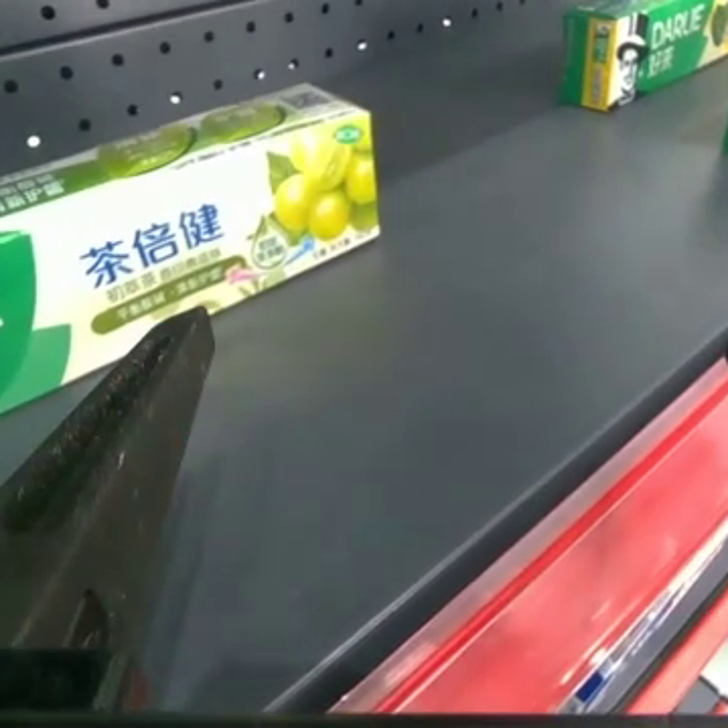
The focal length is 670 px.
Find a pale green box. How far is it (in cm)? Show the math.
Location: (33, 282)
Opposite edges: (18, 173), (91, 371)
Size in the image = sqrt((91 - 18)^2 + (371 - 173)^2) = 211 px
True size: about 6.2 cm
Distance from the camera = focal length * true size / size in the image = 670 * 6.2 / 211 = 19.7 cm
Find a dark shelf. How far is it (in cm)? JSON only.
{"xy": [538, 343], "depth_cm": 21.7}
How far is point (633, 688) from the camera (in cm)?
55.5
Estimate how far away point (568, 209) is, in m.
0.279
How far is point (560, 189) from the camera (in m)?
0.293
